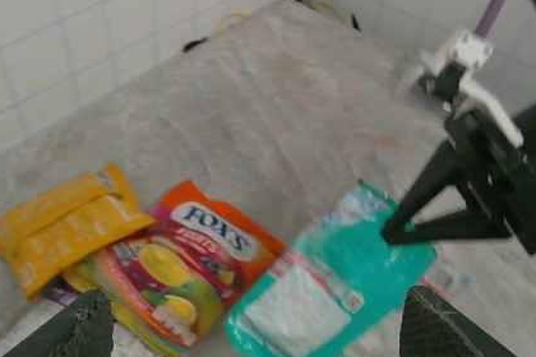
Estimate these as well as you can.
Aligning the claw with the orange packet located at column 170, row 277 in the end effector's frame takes 7.2 cm left and 23.1 cm down.
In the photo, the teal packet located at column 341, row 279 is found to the right of the gripper.
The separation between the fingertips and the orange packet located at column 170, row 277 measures 35.7 cm.
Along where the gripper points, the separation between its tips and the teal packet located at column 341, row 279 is 19.9 cm.
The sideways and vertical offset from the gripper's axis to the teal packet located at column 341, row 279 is 6.2 cm right and 17.5 cm down.
